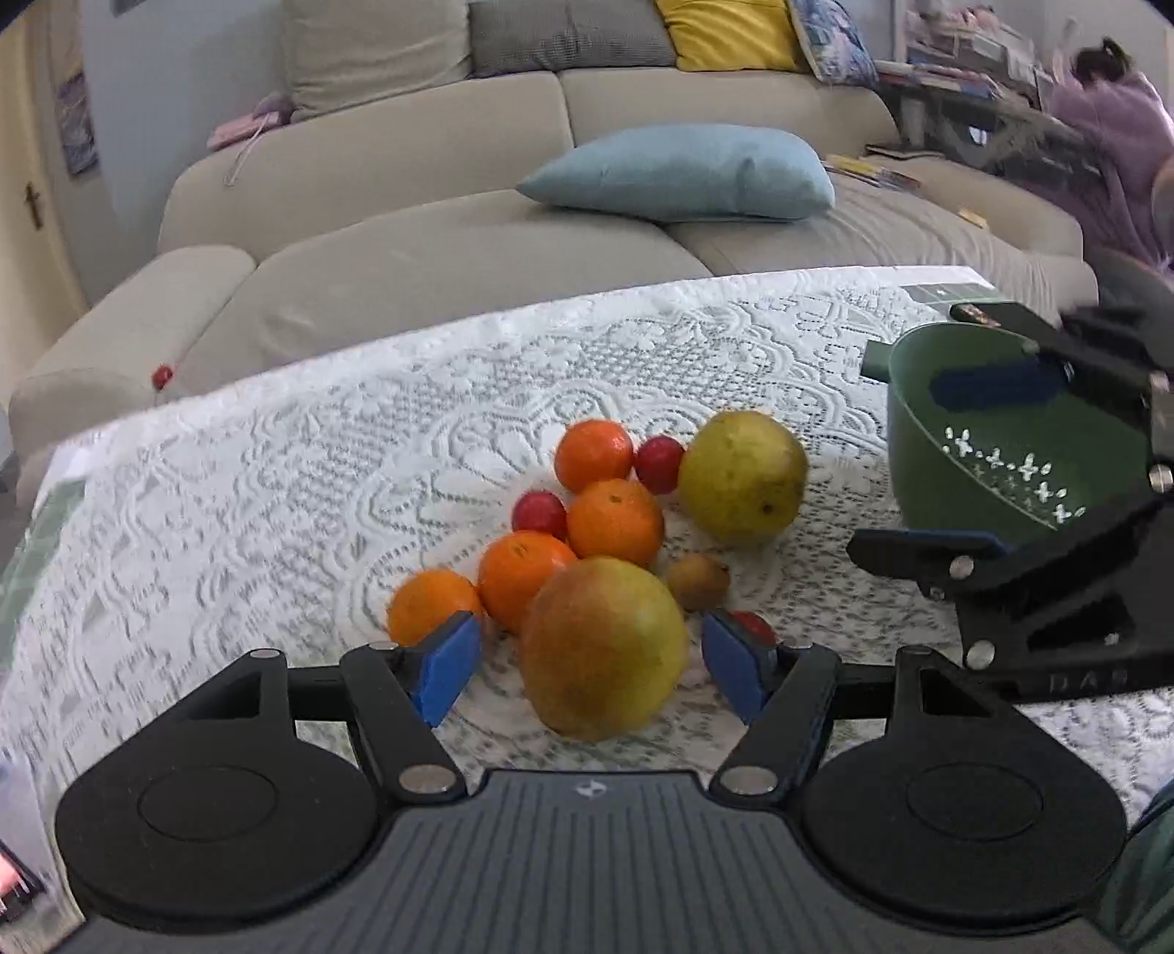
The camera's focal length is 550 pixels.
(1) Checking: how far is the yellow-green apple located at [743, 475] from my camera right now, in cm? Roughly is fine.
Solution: about 24 centimetres
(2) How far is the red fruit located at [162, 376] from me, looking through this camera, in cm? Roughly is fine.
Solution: about 56 centimetres
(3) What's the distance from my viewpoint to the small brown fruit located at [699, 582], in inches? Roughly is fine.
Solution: about 9 inches
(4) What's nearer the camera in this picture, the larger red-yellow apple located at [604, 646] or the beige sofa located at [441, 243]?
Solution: the larger red-yellow apple
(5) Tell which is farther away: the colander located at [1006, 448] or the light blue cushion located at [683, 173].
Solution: the light blue cushion
